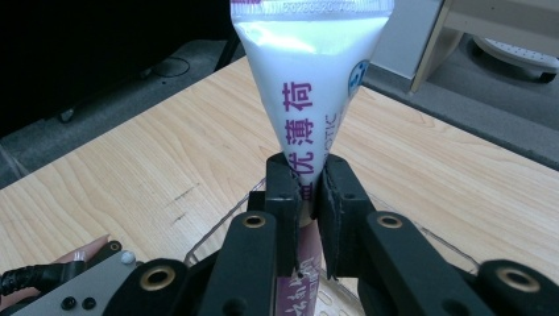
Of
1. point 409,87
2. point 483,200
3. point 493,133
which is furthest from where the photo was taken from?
point 409,87

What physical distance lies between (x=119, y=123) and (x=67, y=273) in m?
1.318

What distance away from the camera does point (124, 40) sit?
1.236 meters

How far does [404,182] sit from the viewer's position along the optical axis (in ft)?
0.973

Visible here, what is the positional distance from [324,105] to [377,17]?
25 mm

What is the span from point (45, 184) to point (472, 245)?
423 millimetres

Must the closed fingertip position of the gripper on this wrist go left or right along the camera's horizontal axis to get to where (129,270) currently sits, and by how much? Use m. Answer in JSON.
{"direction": "left", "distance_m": 0.077}

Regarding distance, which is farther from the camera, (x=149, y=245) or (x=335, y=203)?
(x=149, y=245)

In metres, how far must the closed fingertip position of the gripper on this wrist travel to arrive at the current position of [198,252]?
0.177

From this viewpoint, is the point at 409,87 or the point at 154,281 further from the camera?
the point at 409,87

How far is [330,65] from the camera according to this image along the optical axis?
7.2 cm

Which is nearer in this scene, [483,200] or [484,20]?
[483,200]

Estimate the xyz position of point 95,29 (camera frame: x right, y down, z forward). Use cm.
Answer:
(-72.8, -51.0, 112.8)

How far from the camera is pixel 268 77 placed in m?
0.075

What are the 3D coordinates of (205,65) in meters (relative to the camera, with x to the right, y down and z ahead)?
(-0.408, -0.511, 1.576)

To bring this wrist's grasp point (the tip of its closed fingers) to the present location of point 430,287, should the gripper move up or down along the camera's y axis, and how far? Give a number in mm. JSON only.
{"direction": "down", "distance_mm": 17}

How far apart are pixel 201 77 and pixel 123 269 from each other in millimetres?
1491

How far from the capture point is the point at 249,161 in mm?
320

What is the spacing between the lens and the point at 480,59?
1.523 metres

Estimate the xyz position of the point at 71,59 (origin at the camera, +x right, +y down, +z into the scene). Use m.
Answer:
(-0.823, -0.389, 1.129)

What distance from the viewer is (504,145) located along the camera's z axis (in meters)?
1.121

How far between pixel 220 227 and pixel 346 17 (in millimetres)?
232

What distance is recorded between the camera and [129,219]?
0.273m

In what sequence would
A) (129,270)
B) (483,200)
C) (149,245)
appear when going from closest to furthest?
(129,270), (149,245), (483,200)

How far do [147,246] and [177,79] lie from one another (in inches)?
54.83

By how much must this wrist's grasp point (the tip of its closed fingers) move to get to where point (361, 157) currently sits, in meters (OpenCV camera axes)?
(0.084, -0.007, 0.208)

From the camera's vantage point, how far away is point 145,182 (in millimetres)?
302
